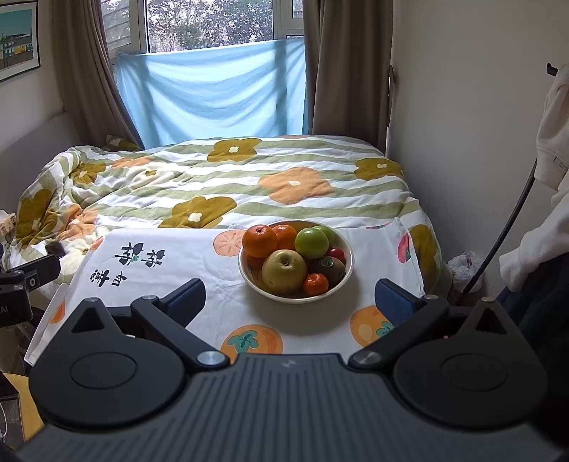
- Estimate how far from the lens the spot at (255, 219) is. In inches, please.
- 34.9 inches
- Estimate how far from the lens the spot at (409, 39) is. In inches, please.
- 40.5 inches
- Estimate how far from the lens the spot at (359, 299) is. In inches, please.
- 16.5 inches
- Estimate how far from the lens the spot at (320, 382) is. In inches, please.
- 1.9 inches
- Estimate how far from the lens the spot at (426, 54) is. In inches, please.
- 36.3 inches
